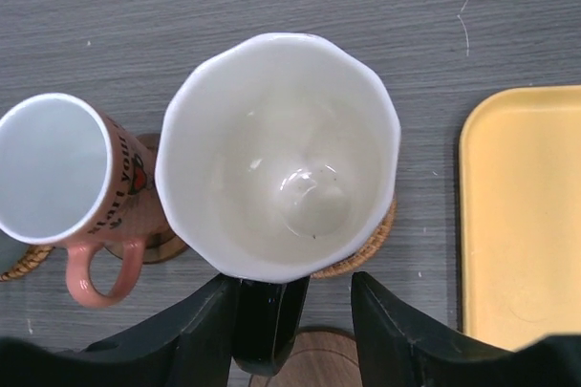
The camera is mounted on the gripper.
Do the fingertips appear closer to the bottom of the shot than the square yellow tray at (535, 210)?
yes
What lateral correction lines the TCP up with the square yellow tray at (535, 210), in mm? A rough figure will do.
right: 139
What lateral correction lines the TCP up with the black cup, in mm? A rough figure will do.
left: 9
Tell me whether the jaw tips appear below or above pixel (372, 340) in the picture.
above
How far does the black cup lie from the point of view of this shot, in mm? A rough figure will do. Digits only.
130
